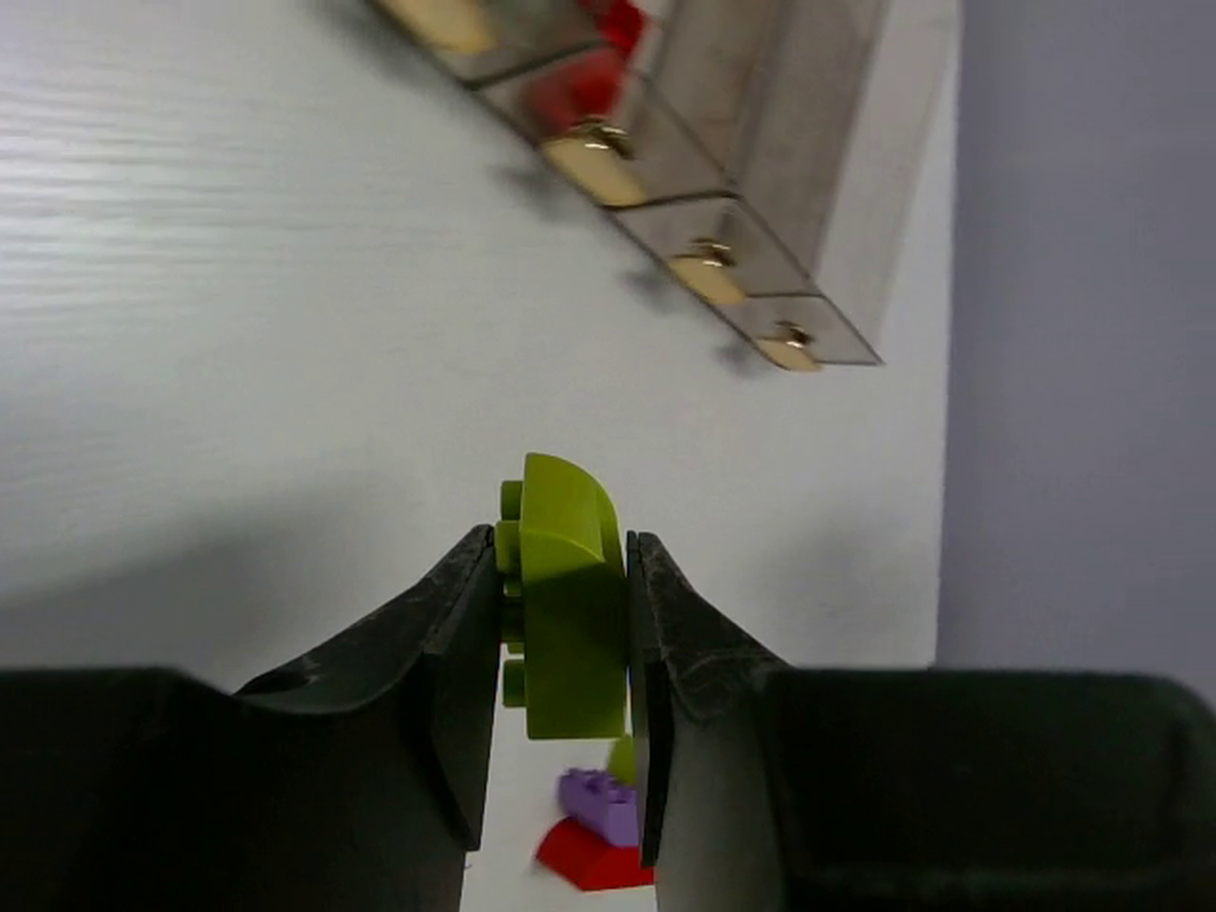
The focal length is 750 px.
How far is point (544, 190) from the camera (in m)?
0.30
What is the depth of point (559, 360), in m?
0.31
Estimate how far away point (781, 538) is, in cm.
46.9
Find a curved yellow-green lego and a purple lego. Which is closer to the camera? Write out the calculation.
Curved yellow-green lego: pixel (555, 536), depth ≈ 13.0 cm
Purple lego: pixel (593, 797), depth ≈ 33.2 cm
Comparison: 13.0 < 33.2
Closer: curved yellow-green lego
